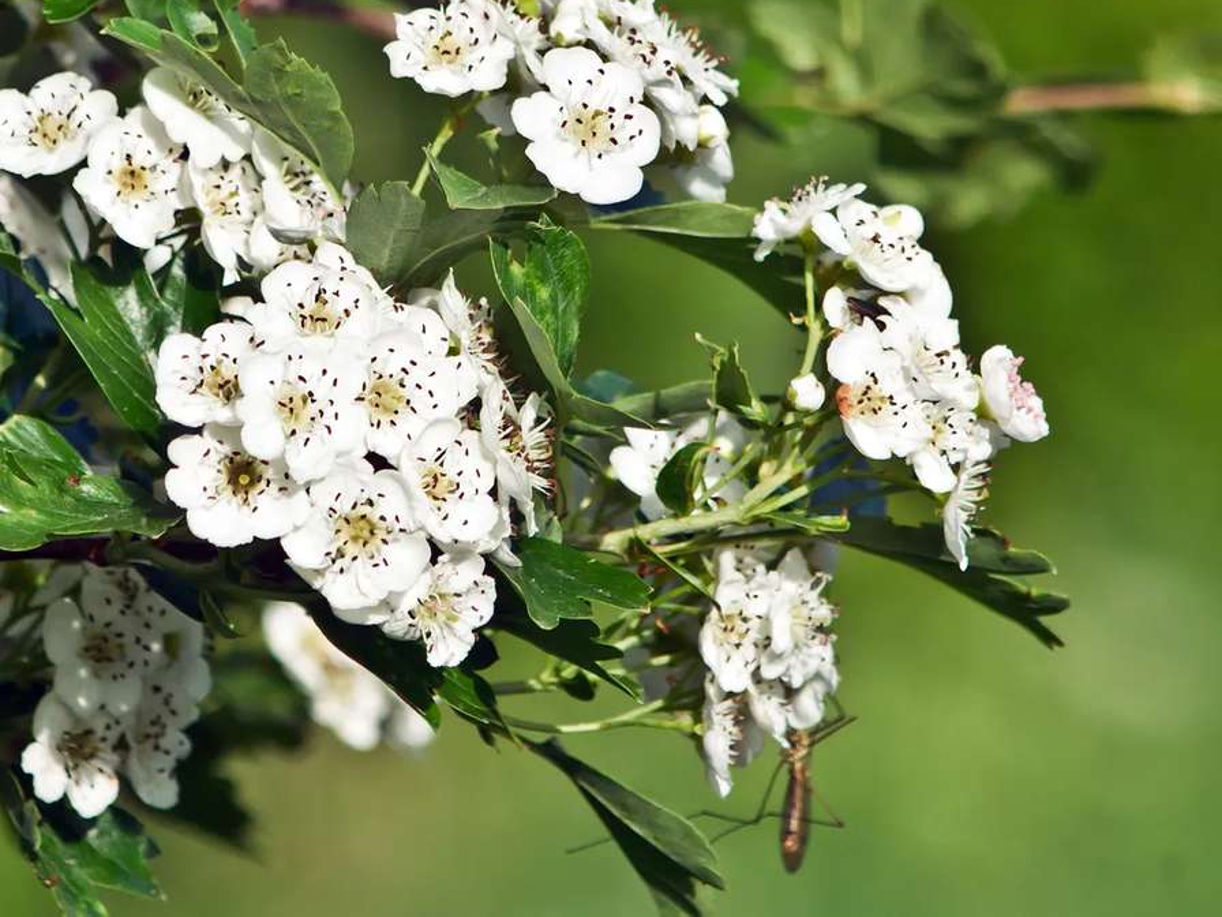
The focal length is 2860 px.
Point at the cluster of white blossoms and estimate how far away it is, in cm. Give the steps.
Position in the image: (359, 444)
Endpoints: (218, 321), (491, 576)
Apparent size = √((491 - 218)² + (576 - 321)²) = 374 px
True size ≈ 3.3 cm
Depth = focal length · true size / apparent size = 2860 · 3.3 / 374 = 25.2 cm
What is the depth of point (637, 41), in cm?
27.8
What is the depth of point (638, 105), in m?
0.273
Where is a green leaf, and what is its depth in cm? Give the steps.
Position in the image: (978, 573)
Endpoints: (851, 520), (1065, 610)
Apparent size = √((1065 - 851)² + (610 - 520)²) = 232 px
True size ≈ 2.3 cm
Depth = focal length · true size / apparent size = 2860 · 2.3 / 232 = 28.4 cm
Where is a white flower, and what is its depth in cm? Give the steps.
Position in the image: (589, 127)
Endpoints: (550, 51), (625, 199)
Apparent size = √((625 - 550)² + (199 - 51)²) = 166 px
True size ≈ 1.6 cm
Depth = focal length · true size / apparent size = 2860 · 1.6 / 166 = 27.6 cm
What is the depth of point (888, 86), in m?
0.409
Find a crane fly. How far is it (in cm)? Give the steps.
Position in the image: (793, 797)
Endpoints: (780, 861), (836, 717)
Apparent size = √((836 - 780)² + (861 - 717)²) = 155 px
True size ≈ 1.7 cm
Depth = focal length · true size / apparent size = 2860 · 1.7 / 155 = 31.4 cm
